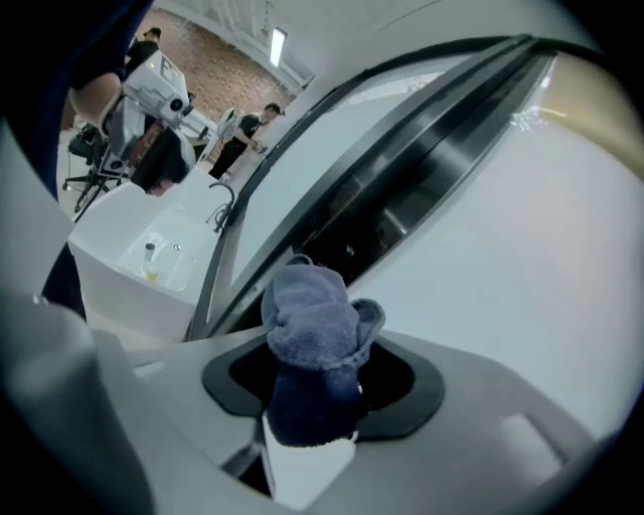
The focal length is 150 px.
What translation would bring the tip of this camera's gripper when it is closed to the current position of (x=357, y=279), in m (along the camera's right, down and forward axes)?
(0.052, -0.020, 0.083)

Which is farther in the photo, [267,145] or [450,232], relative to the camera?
[267,145]

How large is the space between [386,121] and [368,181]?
0.146 metres

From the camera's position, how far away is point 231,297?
13.05 inches

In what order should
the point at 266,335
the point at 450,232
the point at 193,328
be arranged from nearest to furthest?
the point at 266,335, the point at 450,232, the point at 193,328

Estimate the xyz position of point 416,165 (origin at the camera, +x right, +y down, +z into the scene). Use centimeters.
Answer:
(14.0, -13.2, 18.7)

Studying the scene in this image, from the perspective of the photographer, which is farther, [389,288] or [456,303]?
[389,288]

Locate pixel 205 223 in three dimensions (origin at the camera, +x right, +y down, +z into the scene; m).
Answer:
(-1.154, -0.294, 1.270)

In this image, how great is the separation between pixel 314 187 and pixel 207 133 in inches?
89.85

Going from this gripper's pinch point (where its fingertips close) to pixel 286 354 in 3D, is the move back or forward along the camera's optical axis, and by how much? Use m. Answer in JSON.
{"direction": "back", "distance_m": 0.034}

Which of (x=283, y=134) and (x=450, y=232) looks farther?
(x=283, y=134)

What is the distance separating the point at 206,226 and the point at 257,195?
0.596m

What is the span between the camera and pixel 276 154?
143.7 centimetres

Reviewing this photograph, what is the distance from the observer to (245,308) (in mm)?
284

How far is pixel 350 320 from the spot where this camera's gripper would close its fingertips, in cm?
3.3

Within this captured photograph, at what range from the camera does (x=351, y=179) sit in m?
0.221

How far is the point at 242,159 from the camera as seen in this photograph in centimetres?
204.9

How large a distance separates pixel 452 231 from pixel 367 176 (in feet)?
0.437

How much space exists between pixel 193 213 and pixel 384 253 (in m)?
1.804

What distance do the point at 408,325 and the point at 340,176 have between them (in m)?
0.224

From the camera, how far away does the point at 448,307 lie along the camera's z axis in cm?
11.4

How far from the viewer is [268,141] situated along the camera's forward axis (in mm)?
1974

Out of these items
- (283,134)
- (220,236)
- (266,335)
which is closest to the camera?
(266,335)

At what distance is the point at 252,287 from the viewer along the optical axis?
0.987 feet

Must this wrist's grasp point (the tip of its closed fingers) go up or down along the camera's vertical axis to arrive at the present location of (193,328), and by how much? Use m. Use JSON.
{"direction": "down", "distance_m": 0.440}

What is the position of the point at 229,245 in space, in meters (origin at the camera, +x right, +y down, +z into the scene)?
(-0.824, -0.067, 1.227)

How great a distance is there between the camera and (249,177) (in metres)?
2.172
